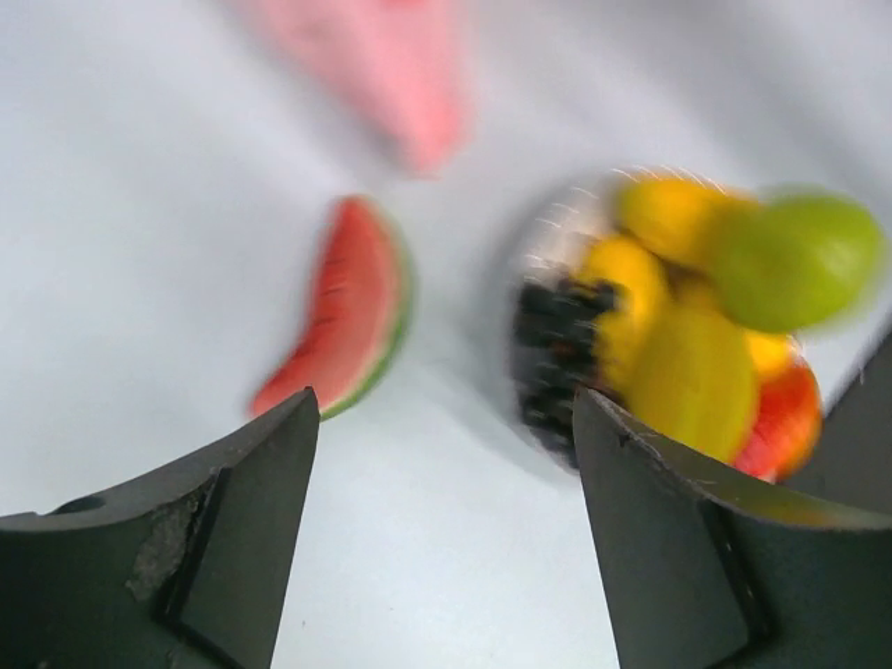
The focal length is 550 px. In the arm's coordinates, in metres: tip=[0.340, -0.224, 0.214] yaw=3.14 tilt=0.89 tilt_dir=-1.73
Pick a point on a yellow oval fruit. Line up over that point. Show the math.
Yellow oval fruit: pixel (691, 390)
Going straight down, the gripper lands at: (389, 366)
Offset right in the picture ≈ 0.146 m
Offset up in the picture ≈ -0.011 m
Picture right, in the arm's axes = (cos(yaw), sin(yaw)) = (cos(3.14), sin(3.14)) = (-1.000, 0.002)
Picture up, in the arm's axes = (-sin(yaw), cos(yaw)) = (-0.002, -1.000)
Move = offset right · picture right + offset up · picture up = 0.146 · (-1.000, 0.002) + (-0.011) · (-0.002, -1.000) = (-0.146, 0.011) m
New position = tip + move = (0.340, -0.224) + (-0.146, 0.011) = (0.194, -0.213) m
Length of the move = √((-0.146)² + 0.011²) = 0.146 m
Lined up before moving (within 0.02 m)? 0.146 ≥ 0.02, so no
